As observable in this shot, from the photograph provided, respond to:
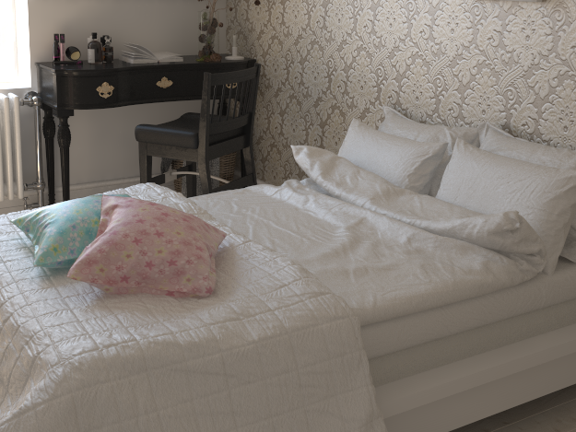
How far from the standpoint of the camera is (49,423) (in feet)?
5.24

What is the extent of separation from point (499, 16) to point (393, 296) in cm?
128

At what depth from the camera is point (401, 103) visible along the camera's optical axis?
11.1 ft

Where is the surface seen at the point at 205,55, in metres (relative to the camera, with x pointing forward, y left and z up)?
(4.29, 0.44, 0.86)

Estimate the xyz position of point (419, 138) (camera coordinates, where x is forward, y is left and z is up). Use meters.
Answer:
(3.06, -0.50, 0.29)

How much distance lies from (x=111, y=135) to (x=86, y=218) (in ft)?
7.42

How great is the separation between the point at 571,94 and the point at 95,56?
238 cm

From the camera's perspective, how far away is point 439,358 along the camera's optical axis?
2177mm

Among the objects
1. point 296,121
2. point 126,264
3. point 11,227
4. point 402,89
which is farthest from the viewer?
point 296,121

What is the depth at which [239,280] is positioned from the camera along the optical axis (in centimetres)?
208

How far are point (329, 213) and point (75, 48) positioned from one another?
1990 mm

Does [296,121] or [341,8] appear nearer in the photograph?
[341,8]

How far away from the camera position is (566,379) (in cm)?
244

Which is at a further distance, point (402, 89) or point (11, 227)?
point (402, 89)

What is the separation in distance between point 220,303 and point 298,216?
86cm

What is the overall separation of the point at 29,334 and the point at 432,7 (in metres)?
2.04

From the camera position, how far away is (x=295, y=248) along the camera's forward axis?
2428mm

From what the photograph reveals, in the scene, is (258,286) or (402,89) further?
(402,89)

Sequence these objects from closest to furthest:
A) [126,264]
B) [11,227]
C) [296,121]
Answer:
[126,264] < [11,227] < [296,121]

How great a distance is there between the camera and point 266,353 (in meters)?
1.82

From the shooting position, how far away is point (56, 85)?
150 inches

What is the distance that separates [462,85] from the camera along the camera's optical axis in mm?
3072

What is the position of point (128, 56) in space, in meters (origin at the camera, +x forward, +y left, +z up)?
(4.13, 0.82, 0.82)
